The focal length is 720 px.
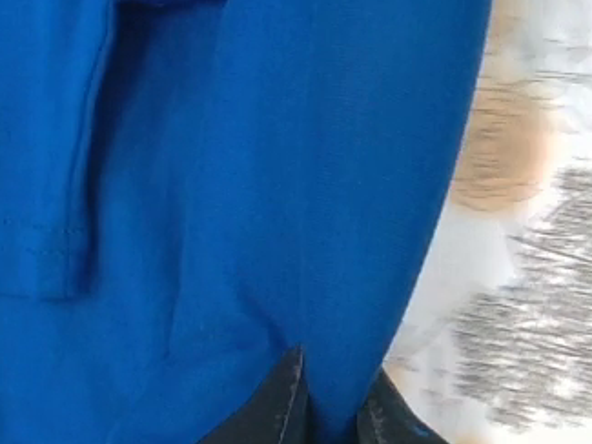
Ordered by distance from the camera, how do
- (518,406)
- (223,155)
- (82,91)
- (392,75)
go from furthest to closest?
(518,406) > (82,91) > (223,155) > (392,75)

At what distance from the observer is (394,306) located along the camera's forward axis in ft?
0.427

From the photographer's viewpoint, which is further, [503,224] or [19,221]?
[503,224]

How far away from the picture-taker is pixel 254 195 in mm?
157

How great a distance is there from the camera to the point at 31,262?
190 millimetres

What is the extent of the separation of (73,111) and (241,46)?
0.052 meters

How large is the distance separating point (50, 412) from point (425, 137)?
12.4cm

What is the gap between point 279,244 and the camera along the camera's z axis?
0.152 metres

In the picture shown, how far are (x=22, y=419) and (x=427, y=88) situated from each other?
138mm

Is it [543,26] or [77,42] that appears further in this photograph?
[543,26]

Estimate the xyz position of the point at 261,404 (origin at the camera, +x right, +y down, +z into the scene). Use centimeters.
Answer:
(-0.5, 2.8, 10.9)

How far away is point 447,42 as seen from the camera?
0.143 m

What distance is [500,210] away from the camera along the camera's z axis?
0.215 metres

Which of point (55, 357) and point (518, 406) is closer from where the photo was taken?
point (55, 357)

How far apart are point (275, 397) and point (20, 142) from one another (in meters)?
0.114

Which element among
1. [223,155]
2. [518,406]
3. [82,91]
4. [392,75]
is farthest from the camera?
[518,406]

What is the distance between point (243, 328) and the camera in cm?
15.3

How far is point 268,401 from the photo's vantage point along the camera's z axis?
111 millimetres

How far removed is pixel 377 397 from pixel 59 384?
0.110 meters

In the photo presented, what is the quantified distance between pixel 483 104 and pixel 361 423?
13.8 centimetres

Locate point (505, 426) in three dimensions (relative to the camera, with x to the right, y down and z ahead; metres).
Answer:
(0.065, 0.064, 0.215)

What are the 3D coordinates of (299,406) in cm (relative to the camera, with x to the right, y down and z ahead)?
(0.1, 2.9, 11.0)

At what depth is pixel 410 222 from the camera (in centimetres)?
13.6
